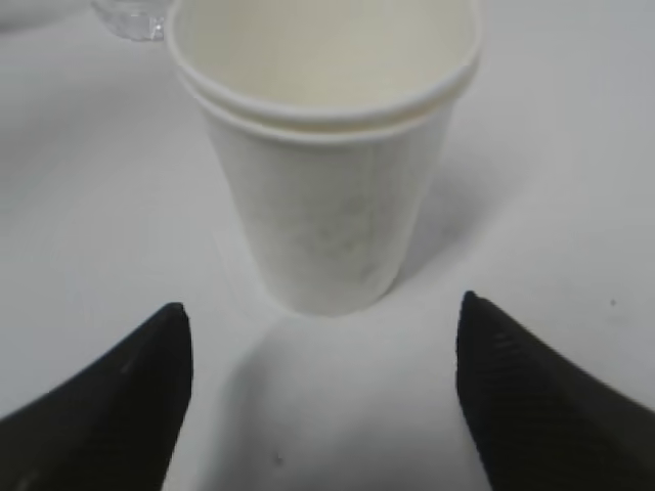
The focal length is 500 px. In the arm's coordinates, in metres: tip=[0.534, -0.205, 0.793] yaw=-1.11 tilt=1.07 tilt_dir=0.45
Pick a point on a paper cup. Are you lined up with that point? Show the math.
Paper cup: at (329, 194)
Where the gripper would land if lowered straight down: (319, 390)
Gap right in the picture ≈ 0.001 m
Gap up in the picture ≈ 0.026 m
Picture right, in the arm's axes = (cos(yaw), sin(yaw)) = (cos(-1.11), sin(-1.11)) = (0.445, -0.896)
Picture up, in the arm's axes = (-sin(yaw), cos(yaw)) = (0.896, 0.445)
Move = gap right × picture right + gap up × picture up = 0.001 × (0.445, -0.896) + 0.026 × (0.896, 0.445) = (0.024, 0.011) m
New position = tip + move = (0.534, -0.205) + (0.024, 0.011) = (0.558, -0.194) m
Length of the move = √(0.024² + 0.011²) = 0.026 m
Lined up (within 0.02 m)? 0.026 ≥ 0.02, so no
